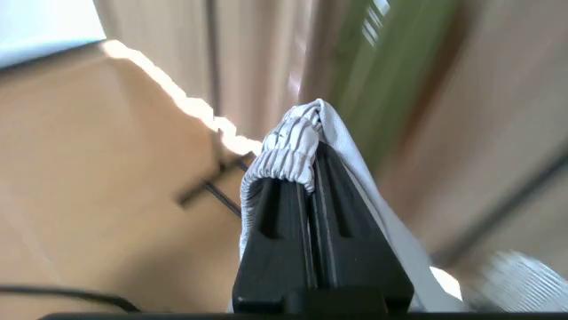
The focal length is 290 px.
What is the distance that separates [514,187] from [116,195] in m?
1.196

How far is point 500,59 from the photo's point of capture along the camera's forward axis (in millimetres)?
532

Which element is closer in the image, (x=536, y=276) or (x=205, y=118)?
(x=536, y=276)

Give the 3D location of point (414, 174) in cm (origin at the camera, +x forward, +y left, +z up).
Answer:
(80.0, -36.7, -3.4)

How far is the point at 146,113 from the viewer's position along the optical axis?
51.84 inches

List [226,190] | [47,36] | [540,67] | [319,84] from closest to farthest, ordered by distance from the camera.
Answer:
[540,67]
[319,84]
[226,190]
[47,36]

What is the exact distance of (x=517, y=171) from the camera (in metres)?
0.630

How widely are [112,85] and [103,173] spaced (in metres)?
0.562

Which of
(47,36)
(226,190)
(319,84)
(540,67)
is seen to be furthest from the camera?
(47,36)

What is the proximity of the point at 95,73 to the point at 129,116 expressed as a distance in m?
0.415

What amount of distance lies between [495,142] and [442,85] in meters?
0.171

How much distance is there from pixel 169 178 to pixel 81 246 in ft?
1.156

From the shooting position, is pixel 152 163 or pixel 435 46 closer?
pixel 435 46

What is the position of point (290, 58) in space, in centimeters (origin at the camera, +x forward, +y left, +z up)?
(79.4, -2.5, 28.6)

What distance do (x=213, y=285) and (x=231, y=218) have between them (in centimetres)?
23.1

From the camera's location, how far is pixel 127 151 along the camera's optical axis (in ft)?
3.834

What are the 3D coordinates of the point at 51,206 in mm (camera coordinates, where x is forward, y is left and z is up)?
(995, 804, -154)

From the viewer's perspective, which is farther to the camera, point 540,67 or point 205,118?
point 205,118

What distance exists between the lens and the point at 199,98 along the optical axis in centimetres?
114.5

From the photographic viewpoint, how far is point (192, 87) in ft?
3.920

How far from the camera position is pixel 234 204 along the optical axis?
105.4 cm

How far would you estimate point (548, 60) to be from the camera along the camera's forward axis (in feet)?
1.622

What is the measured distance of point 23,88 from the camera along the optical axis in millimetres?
1364
